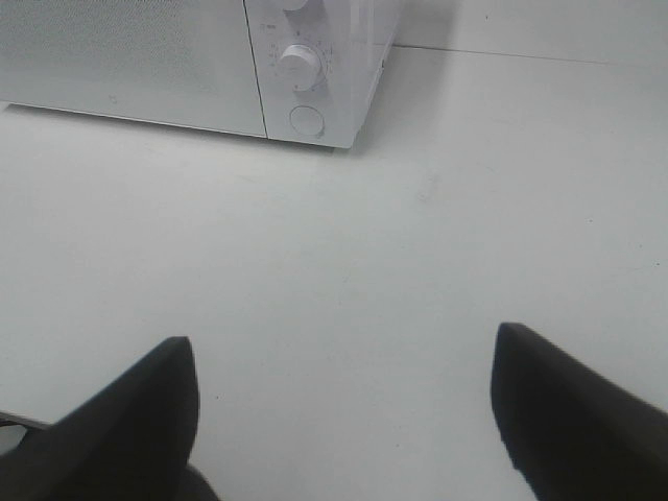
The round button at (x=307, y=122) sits 42.4 cm from the gripper's fingertips.
